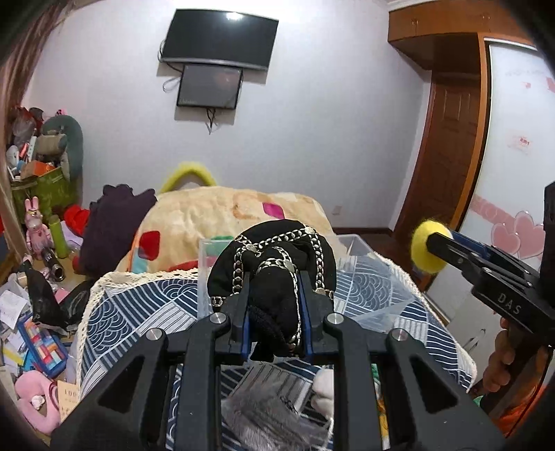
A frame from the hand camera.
Q1. checking depth order, the surface at 134,263 or the surface at 127,191 nearer the camera?
A1. The surface at 134,263

Q2. checking depth order, the surface at 323,380 or the surface at 105,236 nearer the camera?
A2. The surface at 323,380

Q3. checking depth order, the surface at 235,289 or the surface at 173,95 nearer the camera?
A3. The surface at 235,289

Q4. Report the depth value at the surface at 216,224. I need it in cm. No need to be exact.
A4. 64 centimeters

Q5. How much distance lies between the surface at 127,191 and the surface at 235,289, point to point? I need it in cm. No need to be exact.
A5. 84 centimeters

